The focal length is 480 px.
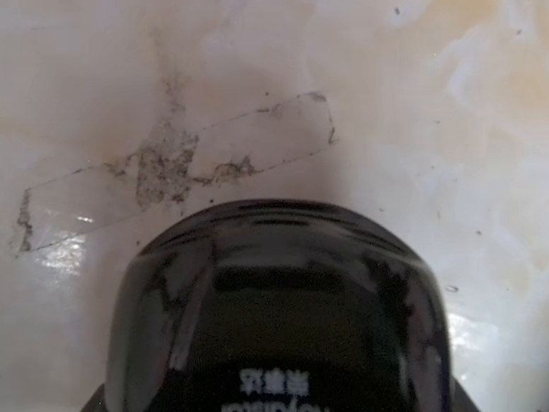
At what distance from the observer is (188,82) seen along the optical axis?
9.1 cm

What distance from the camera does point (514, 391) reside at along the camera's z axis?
4.89 inches

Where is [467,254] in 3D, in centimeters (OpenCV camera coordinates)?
(4.4, 1.0, 11.1)

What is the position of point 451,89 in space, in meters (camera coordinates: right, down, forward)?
(0.037, -0.024, 0.099)

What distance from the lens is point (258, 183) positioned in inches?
3.89

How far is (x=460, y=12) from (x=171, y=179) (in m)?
0.067

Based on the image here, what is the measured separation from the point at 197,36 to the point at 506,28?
0.064m

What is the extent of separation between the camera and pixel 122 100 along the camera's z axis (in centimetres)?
9.0

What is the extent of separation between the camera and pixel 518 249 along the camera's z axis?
0.371 feet

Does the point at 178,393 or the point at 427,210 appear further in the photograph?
the point at 427,210

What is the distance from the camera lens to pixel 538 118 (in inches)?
4.11

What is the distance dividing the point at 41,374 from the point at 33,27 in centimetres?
6.7

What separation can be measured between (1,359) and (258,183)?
0.210ft

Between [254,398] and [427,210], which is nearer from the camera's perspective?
[254,398]

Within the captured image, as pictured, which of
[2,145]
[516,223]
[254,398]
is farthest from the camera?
[516,223]

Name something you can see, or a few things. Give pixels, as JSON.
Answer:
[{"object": "black shaver", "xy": [275, 295]}]

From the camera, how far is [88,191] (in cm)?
9.4

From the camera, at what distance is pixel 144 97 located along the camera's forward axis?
91mm
